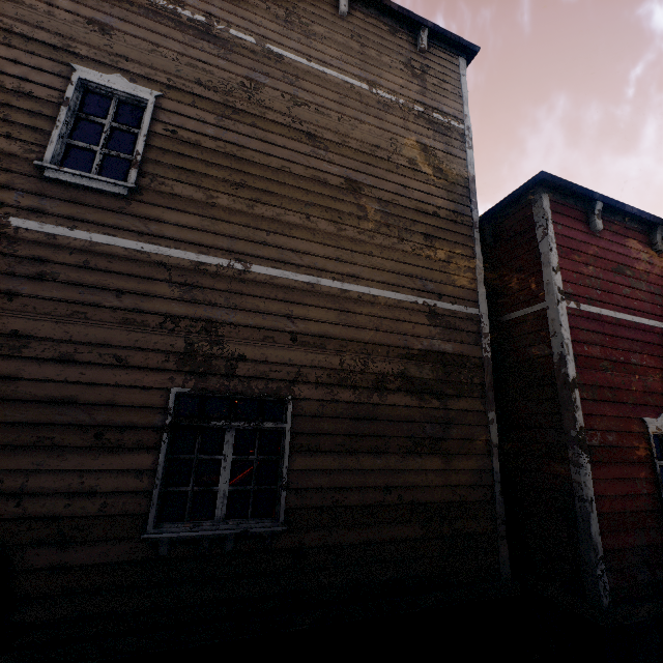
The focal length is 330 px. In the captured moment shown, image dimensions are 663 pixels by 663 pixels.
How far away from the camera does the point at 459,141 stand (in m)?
6.67

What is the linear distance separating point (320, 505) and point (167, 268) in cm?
346

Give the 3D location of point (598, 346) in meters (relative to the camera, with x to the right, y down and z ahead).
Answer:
(4.20, 0.24, 5.22)

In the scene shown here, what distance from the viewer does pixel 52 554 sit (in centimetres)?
311

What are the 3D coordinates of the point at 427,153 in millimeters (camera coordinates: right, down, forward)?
(1809, -3354, 6258)

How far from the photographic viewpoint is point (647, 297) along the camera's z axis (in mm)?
6023

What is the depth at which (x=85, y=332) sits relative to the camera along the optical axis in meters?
3.62

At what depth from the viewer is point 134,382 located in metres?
3.67

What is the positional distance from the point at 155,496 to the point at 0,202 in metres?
3.62

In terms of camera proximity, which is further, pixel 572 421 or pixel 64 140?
pixel 572 421

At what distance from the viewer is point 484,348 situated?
18.2 ft

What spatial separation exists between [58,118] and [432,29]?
23.5 ft

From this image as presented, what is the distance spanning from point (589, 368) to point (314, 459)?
14.3 feet

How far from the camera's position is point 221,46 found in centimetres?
518

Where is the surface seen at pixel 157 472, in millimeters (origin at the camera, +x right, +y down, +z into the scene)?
(-1842, 1501, 3520)

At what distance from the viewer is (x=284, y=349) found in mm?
4355

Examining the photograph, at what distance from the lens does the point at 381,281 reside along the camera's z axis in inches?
203

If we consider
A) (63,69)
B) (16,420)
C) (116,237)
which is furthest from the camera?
(63,69)

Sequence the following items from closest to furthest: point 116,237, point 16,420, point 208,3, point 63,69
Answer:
point 16,420 < point 116,237 < point 63,69 < point 208,3

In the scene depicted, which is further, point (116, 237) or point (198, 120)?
point (198, 120)

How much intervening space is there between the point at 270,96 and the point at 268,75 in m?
0.41

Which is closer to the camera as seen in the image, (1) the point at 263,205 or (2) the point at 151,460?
(2) the point at 151,460

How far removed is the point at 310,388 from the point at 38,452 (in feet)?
9.37
